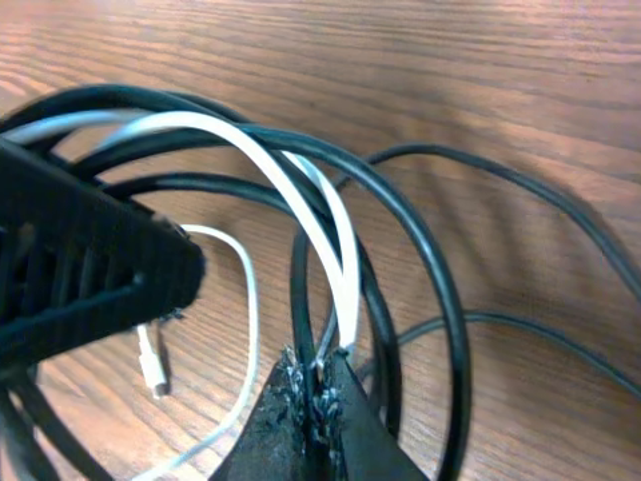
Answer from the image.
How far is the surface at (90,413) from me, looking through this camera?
23.3 centimetres
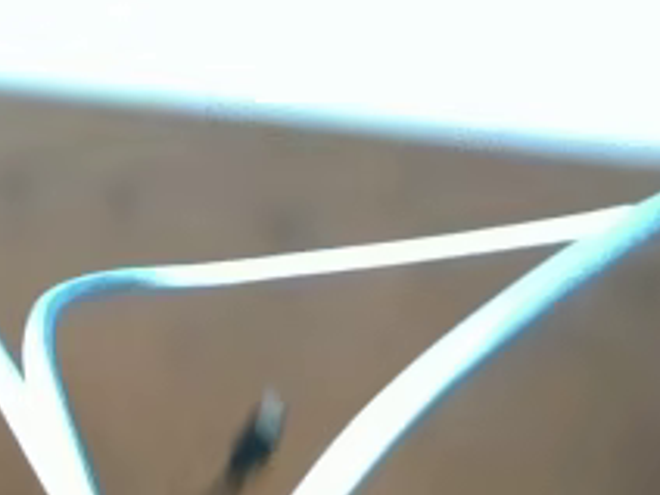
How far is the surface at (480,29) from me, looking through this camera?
60.5 centimetres
